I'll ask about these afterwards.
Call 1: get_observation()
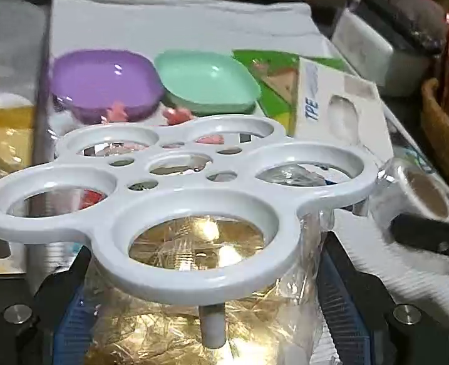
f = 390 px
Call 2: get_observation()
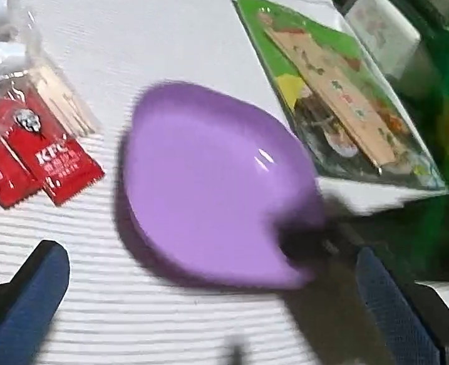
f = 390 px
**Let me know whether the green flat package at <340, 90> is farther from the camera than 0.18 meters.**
Yes

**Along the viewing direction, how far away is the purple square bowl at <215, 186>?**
0.234 meters

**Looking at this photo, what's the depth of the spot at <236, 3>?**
0.434 meters

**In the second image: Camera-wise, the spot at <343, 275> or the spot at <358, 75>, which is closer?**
The spot at <343, 275>

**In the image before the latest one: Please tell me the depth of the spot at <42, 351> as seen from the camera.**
0.070 meters

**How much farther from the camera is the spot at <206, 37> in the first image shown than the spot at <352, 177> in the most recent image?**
0.280 meters

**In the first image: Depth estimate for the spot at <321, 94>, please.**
0.493 meters

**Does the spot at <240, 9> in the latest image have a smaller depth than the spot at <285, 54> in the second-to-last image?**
Yes

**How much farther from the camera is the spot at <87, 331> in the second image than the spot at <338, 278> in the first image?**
0.054 meters

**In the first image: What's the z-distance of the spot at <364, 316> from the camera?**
0.081 meters

